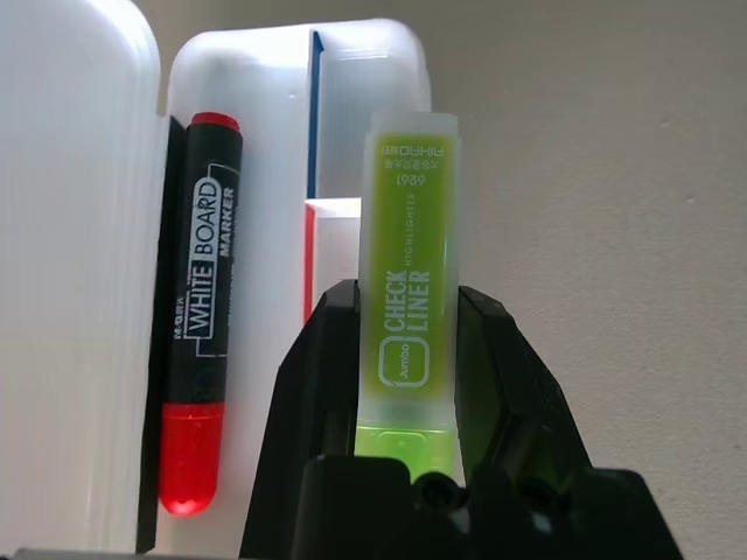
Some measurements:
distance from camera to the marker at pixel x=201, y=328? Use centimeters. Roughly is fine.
About 14 centimeters.
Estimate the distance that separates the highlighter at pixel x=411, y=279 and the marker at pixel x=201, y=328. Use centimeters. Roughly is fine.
About 7 centimeters.
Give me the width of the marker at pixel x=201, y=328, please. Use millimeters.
About 16 millimeters.
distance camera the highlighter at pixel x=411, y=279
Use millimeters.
About 106 millimeters.
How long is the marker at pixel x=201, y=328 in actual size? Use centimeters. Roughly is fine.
About 13 centimeters.
